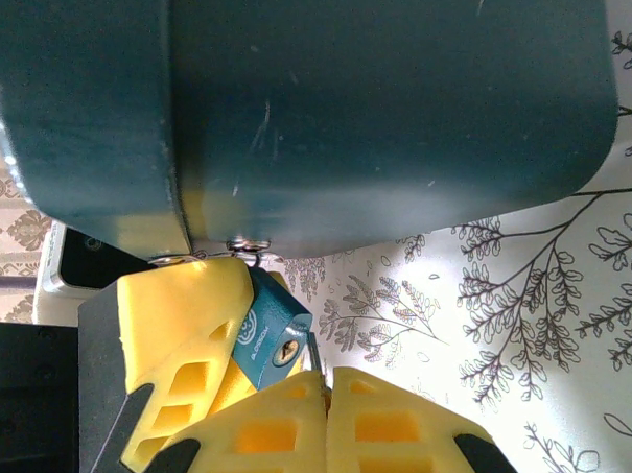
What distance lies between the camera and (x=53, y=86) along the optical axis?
0.151ft

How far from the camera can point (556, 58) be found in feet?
0.20

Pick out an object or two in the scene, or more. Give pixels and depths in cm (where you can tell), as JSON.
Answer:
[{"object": "thin silvery key", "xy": [313, 351]}, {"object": "night-sky-printed blue box", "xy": [380, 109], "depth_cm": 5.5}, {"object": "small blue-grey metal padlock", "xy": [274, 336], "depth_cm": 10.2}]

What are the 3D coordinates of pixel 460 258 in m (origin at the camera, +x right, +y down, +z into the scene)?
(0.040, 0.006, 0.112)

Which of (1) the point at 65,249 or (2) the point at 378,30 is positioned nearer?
(2) the point at 378,30

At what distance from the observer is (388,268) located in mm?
149

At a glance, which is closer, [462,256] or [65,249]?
[462,256]

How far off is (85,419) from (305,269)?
0.14 metres

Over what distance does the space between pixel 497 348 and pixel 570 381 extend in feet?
0.06

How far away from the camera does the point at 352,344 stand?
18.1 centimetres

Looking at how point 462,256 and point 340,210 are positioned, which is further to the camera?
point 462,256

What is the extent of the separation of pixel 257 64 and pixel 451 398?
10.6 cm

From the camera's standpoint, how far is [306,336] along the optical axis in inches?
4.15

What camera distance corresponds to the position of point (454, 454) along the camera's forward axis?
0.06m

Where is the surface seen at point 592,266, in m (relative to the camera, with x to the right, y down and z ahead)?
(0.052, 0.006, 0.076)

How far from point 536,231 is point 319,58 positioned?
0.06m

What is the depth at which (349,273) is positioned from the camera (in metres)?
0.18

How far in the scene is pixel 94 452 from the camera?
0.338 feet
